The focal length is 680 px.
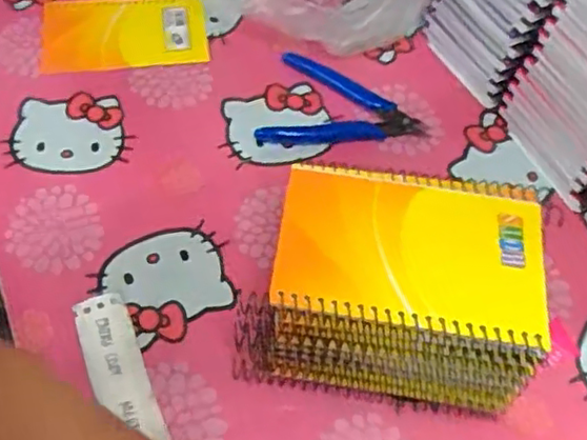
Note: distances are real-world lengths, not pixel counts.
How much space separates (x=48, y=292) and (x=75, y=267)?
2.2cm

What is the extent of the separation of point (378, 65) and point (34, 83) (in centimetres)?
27.0

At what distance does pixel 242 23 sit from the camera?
0.541m

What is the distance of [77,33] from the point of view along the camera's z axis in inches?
21.11

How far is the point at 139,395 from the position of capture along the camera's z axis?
38.9 centimetres

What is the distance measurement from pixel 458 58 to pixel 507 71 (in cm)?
4.8

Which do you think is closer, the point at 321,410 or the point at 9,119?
the point at 321,410

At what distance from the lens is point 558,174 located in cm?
48.4

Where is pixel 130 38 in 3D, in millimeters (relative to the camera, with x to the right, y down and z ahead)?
(-131, -147, 538)

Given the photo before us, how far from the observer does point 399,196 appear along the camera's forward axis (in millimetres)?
362

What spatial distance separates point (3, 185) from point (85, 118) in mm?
77

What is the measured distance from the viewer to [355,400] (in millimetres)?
395

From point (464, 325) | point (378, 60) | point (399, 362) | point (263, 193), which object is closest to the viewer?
point (464, 325)

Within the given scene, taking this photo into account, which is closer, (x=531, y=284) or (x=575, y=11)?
(x=531, y=284)

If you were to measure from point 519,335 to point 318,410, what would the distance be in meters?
0.124

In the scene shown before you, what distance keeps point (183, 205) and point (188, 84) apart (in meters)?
0.110

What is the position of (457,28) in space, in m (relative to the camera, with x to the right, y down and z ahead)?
(0.125, -0.147, 0.529)

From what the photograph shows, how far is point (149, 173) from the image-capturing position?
0.473 meters

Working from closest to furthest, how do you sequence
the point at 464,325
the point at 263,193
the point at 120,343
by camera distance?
the point at 464,325
the point at 120,343
the point at 263,193

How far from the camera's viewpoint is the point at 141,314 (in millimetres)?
414

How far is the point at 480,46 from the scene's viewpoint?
0.512 m

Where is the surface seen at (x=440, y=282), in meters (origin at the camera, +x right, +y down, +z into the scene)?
(0.071, 0.030, 0.339)

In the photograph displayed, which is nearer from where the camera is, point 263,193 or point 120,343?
point 120,343
